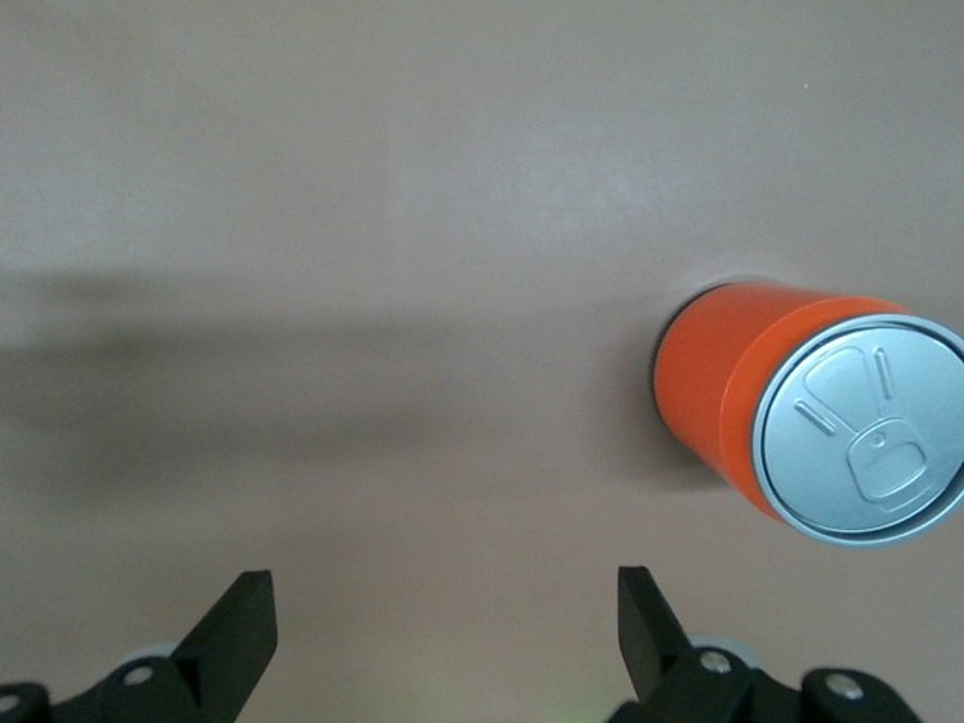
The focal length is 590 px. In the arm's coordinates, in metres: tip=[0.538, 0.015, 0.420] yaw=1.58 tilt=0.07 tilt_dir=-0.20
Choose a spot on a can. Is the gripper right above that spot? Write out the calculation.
Can: pixel (818, 398)
Where the gripper would land: (477, 343)
Gap right in the picture ~ 0.233 m
Gap up in the picture ~ -0.008 m
Picture right, in the arm's axes = (cos(yaw), sin(yaw)) = (cos(1.58), sin(1.58)) = (-0.009, 1.000)
Picture up, in the arm's axes = (-sin(yaw), cos(yaw)) = (-1.000, -0.009)
Move = gap right * picture right + gap up * picture up = 0.233 * (-0.009, 1.000) + (-0.008) * (-1.000, -0.009) = (0.006, 0.233) m
Target = tip + move = (0.538, 0.015) + (0.006, 0.233) = (0.544, 0.248) m
Length of the move = sqrt(0.006**2 + 0.233**2) = 0.233 m
Lined up (within 0.02 m)? 0.233 >= 0.02, so no
